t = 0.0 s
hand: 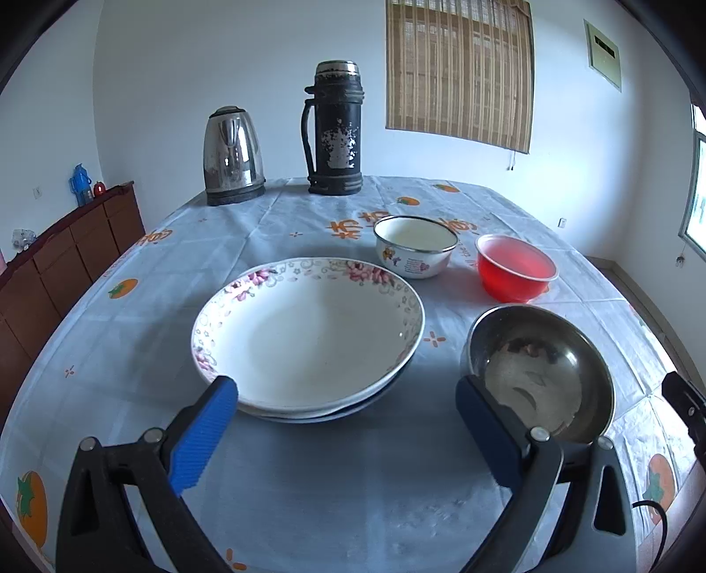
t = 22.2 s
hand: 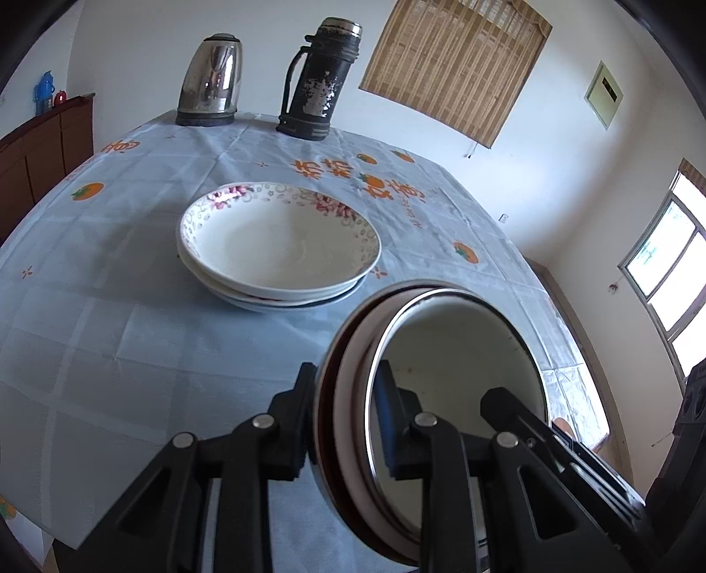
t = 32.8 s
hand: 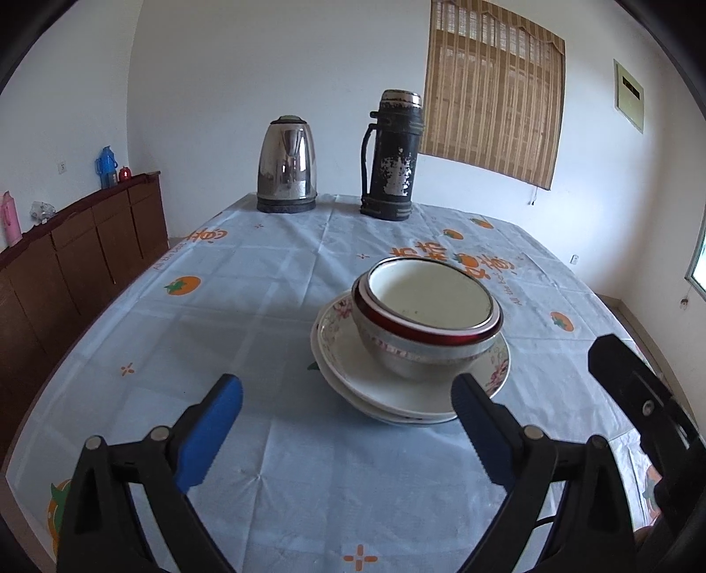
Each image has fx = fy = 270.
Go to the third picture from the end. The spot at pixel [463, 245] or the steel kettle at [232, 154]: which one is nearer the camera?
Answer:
the spot at pixel [463, 245]
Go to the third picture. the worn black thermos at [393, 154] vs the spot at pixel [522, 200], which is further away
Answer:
the spot at pixel [522, 200]
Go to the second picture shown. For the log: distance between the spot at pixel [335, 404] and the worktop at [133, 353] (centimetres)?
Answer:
16.8 centimeters
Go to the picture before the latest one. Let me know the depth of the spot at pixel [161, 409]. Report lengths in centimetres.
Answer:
13.5 centimeters
